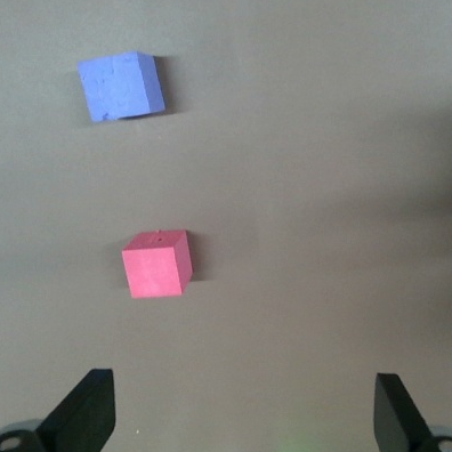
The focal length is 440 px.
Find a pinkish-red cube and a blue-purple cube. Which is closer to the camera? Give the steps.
Pinkish-red cube: pixel (156, 264), depth: about 49.6 cm
Blue-purple cube: pixel (120, 85), depth: about 43.5 cm
Compare the depths: 43.5 < 49.6
Closer: blue-purple cube
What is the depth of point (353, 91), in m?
0.486
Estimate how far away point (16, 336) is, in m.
0.603
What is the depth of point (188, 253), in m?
0.548
